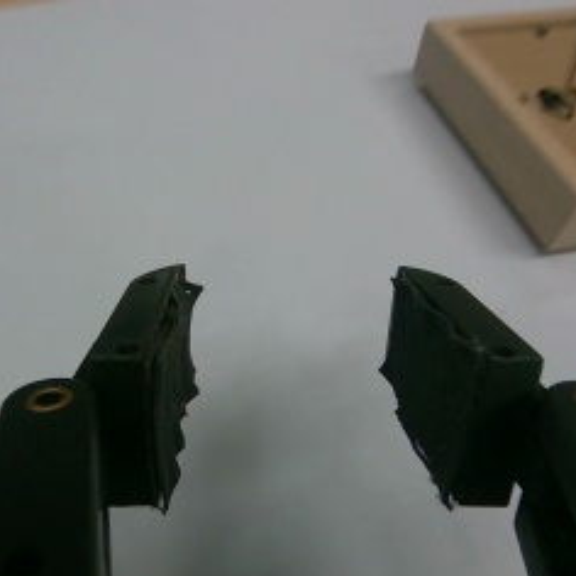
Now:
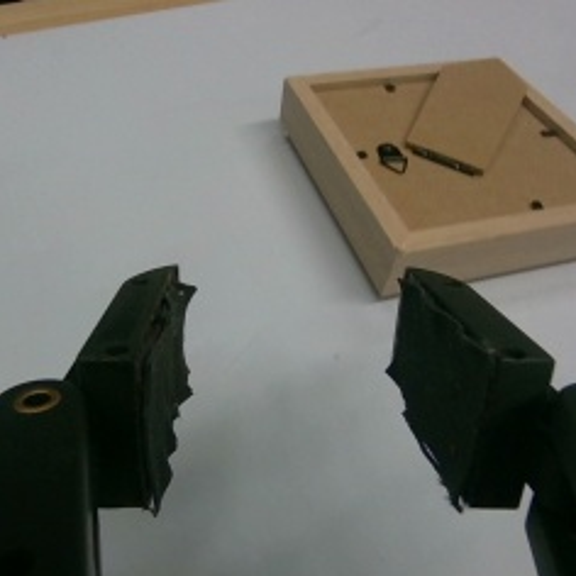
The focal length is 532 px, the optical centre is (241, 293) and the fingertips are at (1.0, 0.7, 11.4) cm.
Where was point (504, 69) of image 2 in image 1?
out of view
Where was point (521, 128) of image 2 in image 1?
out of view
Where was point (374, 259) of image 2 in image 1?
[542, 210]
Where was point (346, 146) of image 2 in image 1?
[505, 91]
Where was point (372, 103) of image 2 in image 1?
[527, 48]
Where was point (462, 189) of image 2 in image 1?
out of view
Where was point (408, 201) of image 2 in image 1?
out of view
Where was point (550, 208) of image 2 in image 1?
out of view
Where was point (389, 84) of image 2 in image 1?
[541, 28]
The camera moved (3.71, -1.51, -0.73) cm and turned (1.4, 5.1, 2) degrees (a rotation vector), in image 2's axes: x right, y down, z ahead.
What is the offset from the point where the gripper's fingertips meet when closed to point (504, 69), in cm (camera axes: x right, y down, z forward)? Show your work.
Same point in image 1: out of view, so can't triangulate
Depth by eye ≈ 26.0 cm
Right of the camera ≈ 12.9 cm
Down from the camera ≈ -11.1 cm
From the fingertips = (right, down, depth) − fingertips = (12.9, -11.1, 26.0) − (1.0, 0.7, 11.4) = (11.9, -11.8, 14.6) cm
Would the fingertips close on that exact spot? no
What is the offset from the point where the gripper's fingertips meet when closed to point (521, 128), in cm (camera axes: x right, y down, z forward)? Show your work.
Same point in image 1: out of view, so can't triangulate
Depth by eye ≈ 24.3 cm
Right of the camera = (x − centre x) × depth ÷ focal length = (521 − 241) × 24.3 ÷ 532 = 12.8 cm
Down from the camera = (y − centre y) × depth ÷ focal length = (128 − 293) × 24.3 ÷ 532 = -7.5 cm
From the fingertips = (right, down, depth) − fingertips = (12.8, -7.5, 24.3) − (1.0, 0.7, 11.4) = (11.8, -8.2, 12.9) cm
Would the fingertips close on that exact spot? no
